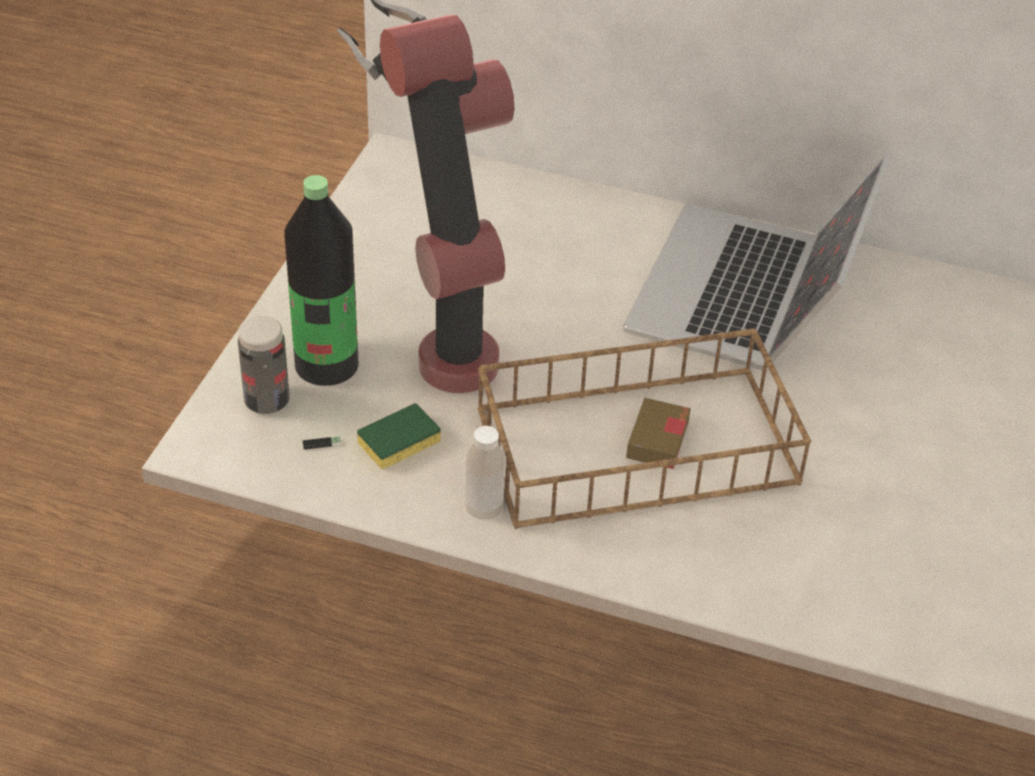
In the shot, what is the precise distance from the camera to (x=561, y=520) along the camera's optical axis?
7.018ft

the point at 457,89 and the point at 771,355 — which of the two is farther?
the point at 771,355

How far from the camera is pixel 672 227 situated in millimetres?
2585

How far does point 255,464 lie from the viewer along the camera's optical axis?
7.216 ft

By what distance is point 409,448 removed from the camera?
220.5 centimetres

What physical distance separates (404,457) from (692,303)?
50.6 centimetres

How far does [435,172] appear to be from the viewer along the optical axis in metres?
2.136

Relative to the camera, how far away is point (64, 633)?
2.765 metres

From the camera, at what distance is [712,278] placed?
2.479 meters

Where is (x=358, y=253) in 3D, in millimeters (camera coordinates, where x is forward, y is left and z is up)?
(2514, 236, 199)

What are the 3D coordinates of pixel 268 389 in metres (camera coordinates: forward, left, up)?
(2.228, 0.327, -0.002)

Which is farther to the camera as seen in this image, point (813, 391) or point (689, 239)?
point (689, 239)

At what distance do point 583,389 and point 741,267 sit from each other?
0.363m

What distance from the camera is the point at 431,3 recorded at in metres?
2.537

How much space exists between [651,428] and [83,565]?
3.734 feet

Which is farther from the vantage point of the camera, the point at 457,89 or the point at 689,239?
the point at 689,239

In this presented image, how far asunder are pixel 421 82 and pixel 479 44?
498 mm
